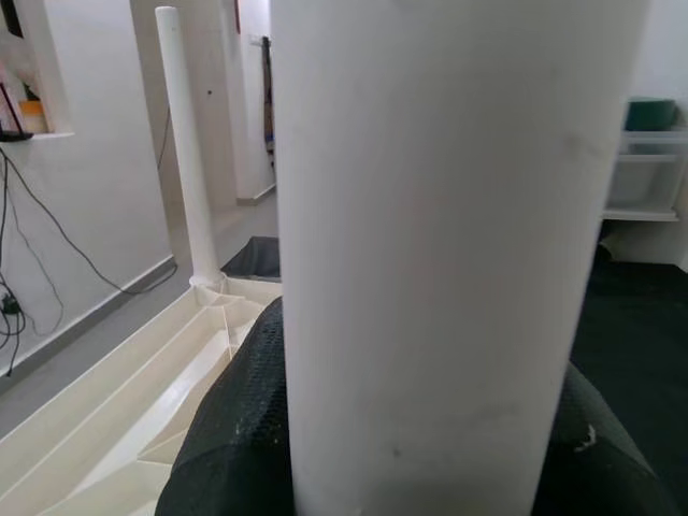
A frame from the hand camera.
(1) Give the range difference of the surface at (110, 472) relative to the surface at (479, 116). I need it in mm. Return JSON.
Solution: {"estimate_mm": 293}
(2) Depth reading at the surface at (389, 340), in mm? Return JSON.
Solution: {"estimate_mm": 62}
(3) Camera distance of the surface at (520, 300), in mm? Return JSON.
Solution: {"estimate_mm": 61}
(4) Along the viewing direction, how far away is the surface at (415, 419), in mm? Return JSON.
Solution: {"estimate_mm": 66}
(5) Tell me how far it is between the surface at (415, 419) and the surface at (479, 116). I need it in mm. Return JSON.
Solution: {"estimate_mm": 44}
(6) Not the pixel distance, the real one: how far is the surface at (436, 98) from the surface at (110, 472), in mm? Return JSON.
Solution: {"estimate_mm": 406}
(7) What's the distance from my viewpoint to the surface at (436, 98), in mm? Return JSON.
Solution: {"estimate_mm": 54}
